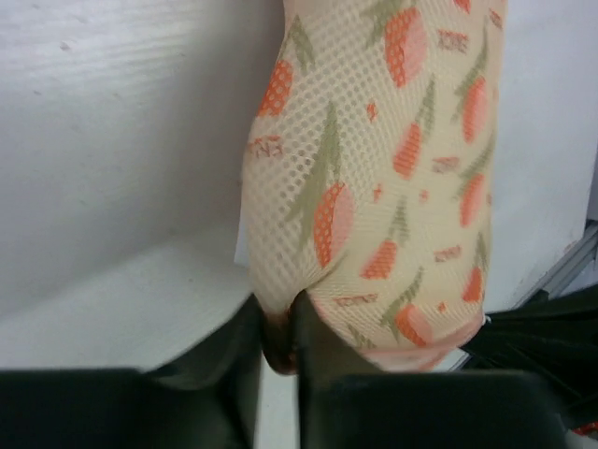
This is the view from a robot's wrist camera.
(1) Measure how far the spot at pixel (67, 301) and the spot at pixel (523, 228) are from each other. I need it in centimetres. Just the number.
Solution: 47.5
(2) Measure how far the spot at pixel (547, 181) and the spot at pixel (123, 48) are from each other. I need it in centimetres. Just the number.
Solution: 48.5
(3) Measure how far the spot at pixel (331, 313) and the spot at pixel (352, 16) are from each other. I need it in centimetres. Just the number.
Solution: 11.4
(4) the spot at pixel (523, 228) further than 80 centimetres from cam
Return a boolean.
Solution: False
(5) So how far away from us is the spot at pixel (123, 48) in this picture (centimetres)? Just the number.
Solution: 15.5
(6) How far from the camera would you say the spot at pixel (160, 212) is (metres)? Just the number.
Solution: 0.183
